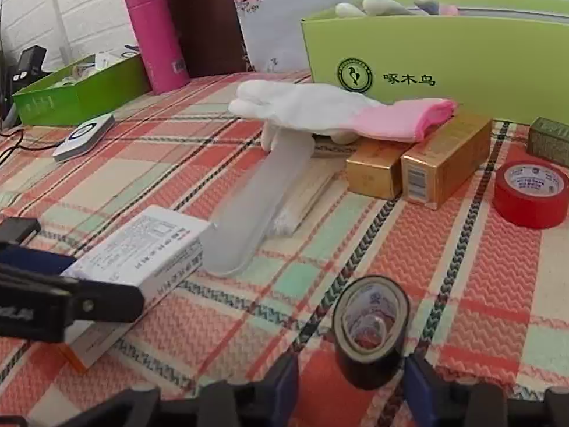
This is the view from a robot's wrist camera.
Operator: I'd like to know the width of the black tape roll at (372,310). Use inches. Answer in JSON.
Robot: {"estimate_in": 1.0}
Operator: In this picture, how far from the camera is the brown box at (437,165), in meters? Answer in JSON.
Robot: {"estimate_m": 0.234}
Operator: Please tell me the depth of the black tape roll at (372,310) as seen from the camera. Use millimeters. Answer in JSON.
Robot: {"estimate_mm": 164}
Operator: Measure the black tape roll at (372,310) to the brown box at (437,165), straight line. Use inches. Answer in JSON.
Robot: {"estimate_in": 4.2}
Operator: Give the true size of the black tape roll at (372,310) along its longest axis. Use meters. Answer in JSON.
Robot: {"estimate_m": 0.045}
